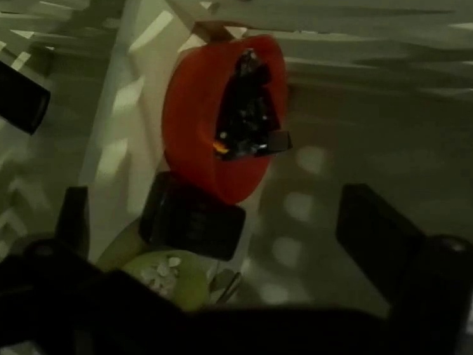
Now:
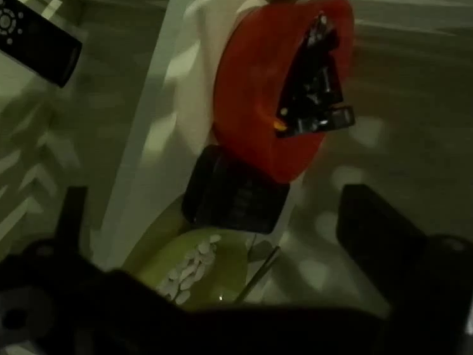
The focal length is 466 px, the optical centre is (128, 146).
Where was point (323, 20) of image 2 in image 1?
[252, 55]
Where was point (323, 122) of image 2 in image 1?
[262, 146]
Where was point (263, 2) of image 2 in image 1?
[202, 43]
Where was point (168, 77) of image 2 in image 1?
[116, 106]
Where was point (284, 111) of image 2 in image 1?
[223, 135]
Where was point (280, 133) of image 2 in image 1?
[223, 156]
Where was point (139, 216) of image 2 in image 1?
[96, 237]
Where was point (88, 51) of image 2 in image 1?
[56, 99]
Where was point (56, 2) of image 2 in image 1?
[25, 55]
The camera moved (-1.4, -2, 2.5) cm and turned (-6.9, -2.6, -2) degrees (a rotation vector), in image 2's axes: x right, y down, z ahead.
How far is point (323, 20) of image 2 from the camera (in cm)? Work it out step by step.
In image 1: (252, 55)
Lens distortion: small
Without the rotation = (252, 55) rotated by (6.9, 2.6, 2) degrees = (284, -2)
Shift in x = 284 - 323 = -39 px
Pixels from centre = 284 - 128 = 156 px
Depth = (focal length * move right - pixels from centre * move ahead) / shift = (466 * (-1.4) - 156 * 2.5) / (-39) = (-652.4 - 390) / (-39) = -1042.4 / (-39) = 26.7 cm
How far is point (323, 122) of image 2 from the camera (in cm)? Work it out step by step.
In image 1: (262, 146)
Lens distortion: small
Without the rotation = (262, 146) rotated by (6.9, 2.6, 2) degrees = (287, 94)
Shift in x = 287 - 323 = -36 px
Pixels from centre = 287 - 128 = 159 px
Depth = (focal length * move right - pixels from centre * move ahead) / shift = (466 * (-1.4) - 159 * 2.5) / (-36) = (-652.4 - 397.5) / (-36) = -1049.9 / (-36) = 29.2 cm
